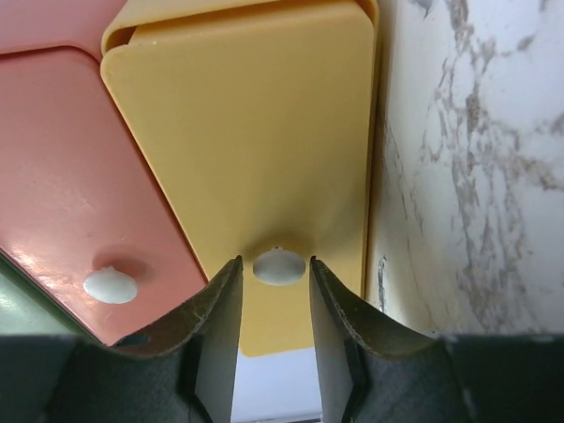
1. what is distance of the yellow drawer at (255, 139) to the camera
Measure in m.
0.108
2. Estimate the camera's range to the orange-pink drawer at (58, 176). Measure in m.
0.115
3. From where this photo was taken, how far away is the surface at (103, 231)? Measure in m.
0.134
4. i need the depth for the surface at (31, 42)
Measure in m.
0.090
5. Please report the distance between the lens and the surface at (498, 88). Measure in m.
0.054
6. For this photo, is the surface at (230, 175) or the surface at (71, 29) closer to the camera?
surface at (71, 29)
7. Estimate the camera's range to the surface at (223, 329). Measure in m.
0.094
